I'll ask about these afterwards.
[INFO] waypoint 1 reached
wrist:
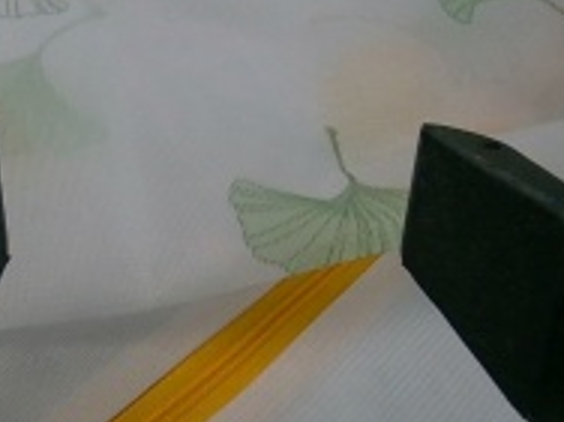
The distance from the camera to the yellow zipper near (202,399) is 136 mm.
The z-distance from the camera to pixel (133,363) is 136 mm.
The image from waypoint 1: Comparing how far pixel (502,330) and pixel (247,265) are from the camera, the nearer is pixel (502,330).
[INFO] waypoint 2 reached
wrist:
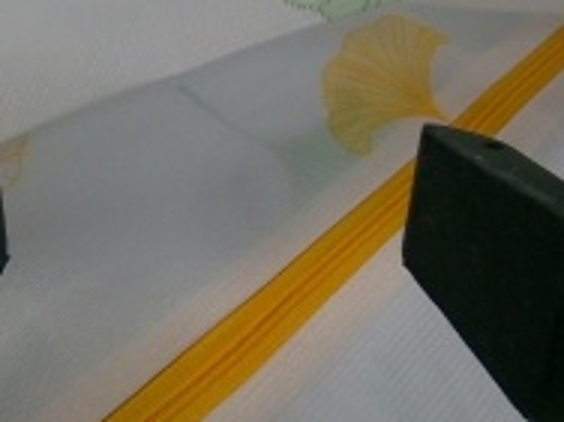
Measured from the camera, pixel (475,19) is 212 mm away.
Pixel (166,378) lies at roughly 132 mm from the camera.
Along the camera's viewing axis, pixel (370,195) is 168 mm out.
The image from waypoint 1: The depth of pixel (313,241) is 164 mm.
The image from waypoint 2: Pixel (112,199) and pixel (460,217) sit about 82 mm from each other.
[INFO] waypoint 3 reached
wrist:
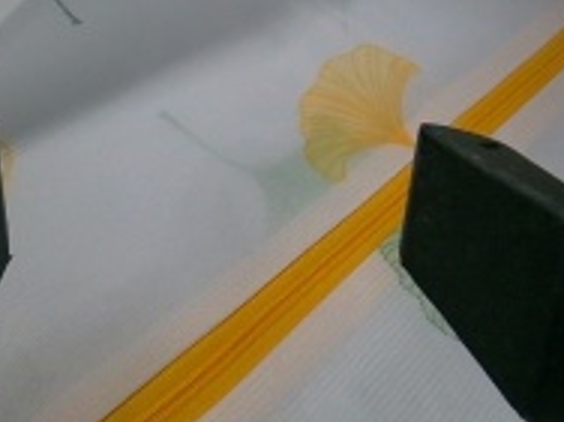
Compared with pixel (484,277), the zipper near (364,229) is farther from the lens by 80 mm.
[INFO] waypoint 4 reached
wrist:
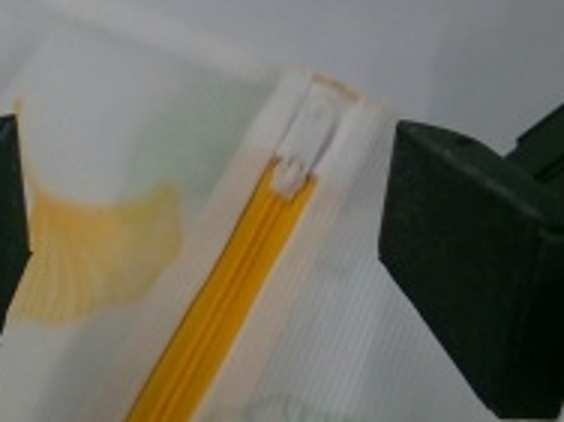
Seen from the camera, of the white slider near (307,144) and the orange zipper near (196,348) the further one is the white slider.
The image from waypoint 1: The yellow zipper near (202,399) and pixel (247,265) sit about 34 mm from each other.
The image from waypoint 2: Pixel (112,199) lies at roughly 149 mm from the camera.
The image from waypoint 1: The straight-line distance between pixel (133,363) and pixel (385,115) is 102 mm.
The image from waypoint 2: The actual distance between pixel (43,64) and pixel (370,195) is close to 91 mm.
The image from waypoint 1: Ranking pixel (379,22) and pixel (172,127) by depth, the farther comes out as pixel (379,22).
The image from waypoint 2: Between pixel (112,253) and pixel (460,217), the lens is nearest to pixel (460,217).
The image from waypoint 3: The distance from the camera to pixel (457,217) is 99 mm.
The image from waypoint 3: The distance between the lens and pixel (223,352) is 146 mm.
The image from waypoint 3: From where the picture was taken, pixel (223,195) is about 168 mm away.
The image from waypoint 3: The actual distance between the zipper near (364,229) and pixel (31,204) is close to 84 mm.
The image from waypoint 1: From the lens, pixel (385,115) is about 192 mm away.
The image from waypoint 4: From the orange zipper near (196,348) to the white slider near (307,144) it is 58 mm.
